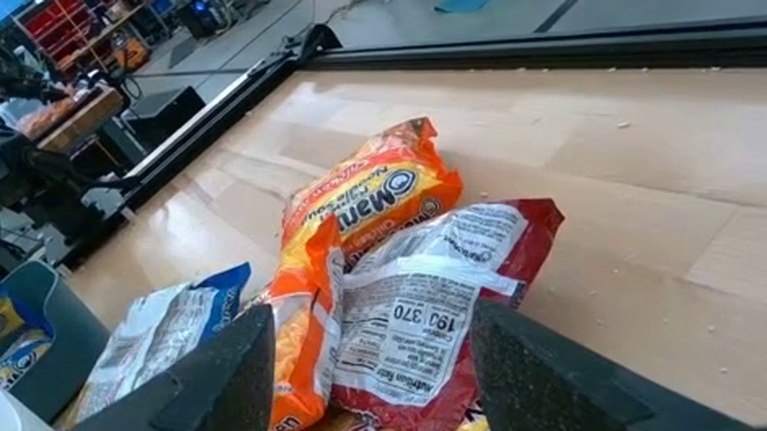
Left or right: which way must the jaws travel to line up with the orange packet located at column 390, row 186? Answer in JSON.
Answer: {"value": "right"}
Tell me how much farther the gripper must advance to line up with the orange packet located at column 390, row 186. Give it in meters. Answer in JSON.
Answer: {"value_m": 0.221}
